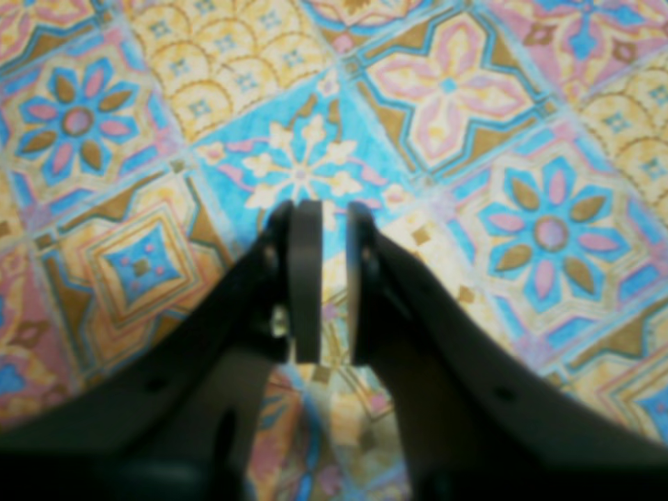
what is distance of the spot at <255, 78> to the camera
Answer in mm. 204 mm.
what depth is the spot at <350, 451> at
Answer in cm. 16.4 cm.
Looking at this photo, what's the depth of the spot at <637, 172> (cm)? 18.7 cm.
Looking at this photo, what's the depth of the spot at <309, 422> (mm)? 167 mm.
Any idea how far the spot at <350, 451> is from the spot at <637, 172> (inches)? 7.5 in.
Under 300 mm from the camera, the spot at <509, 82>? Yes.
